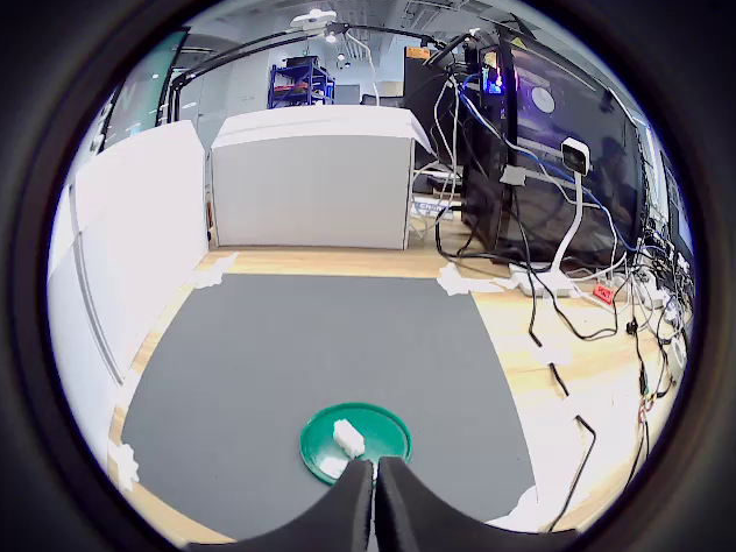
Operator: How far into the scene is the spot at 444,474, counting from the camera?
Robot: 20 centimeters
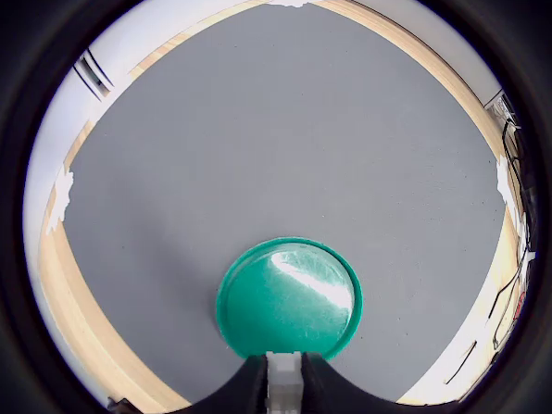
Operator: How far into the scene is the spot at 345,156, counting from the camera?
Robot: 16 centimeters
